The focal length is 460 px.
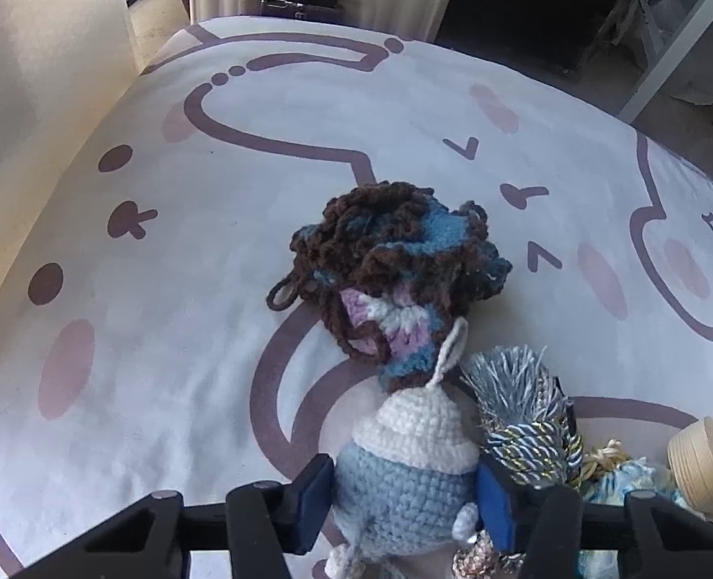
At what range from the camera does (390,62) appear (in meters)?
0.30

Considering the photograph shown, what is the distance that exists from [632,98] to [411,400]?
0.64m

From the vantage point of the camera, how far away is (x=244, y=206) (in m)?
0.23

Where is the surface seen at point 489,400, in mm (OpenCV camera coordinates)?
(49, 41, 164)

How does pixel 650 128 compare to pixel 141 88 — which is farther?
pixel 650 128

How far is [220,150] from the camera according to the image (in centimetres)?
25.2

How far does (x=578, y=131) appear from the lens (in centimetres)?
30.6

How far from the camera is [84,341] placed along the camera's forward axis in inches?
7.47

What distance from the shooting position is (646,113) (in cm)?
70.5

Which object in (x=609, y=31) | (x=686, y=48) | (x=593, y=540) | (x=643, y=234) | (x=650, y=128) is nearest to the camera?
(x=593, y=540)

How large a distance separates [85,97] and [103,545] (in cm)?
30.4

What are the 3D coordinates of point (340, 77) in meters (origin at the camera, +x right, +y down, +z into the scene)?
(-0.013, -0.146, 0.293)

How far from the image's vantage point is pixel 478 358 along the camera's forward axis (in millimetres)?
167

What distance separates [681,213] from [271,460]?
0.34 m

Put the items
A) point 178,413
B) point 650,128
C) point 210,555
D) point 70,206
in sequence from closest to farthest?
point 210,555 → point 178,413 → point 70,206 → point 650,128

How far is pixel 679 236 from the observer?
28.6cm

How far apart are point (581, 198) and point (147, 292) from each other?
264mm

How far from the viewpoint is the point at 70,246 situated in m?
0.21

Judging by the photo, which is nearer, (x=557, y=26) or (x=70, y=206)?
(x=70, y=206)

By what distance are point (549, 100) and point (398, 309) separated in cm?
24.2

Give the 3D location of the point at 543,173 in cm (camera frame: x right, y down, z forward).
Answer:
(12.0, -8.0, 28.0)

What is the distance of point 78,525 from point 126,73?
312 mm
